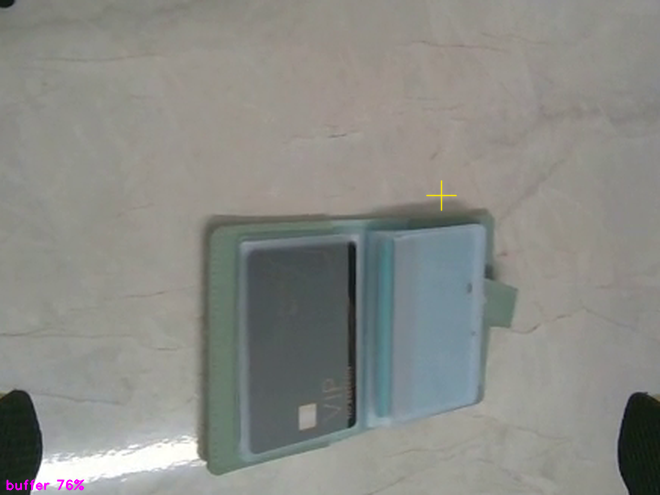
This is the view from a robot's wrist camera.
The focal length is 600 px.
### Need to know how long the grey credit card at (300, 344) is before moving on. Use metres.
Based on the photo, the length of the grey credit card at (300, 344) is estimated at 0.09 meters.

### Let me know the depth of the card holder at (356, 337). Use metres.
From the lens, the card holder at (356, 337) is about 0.27 meters away.

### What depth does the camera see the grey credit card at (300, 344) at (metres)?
Along the camera's viewing axis, the grey credit card at (300, 344) is 0.26 meters out.

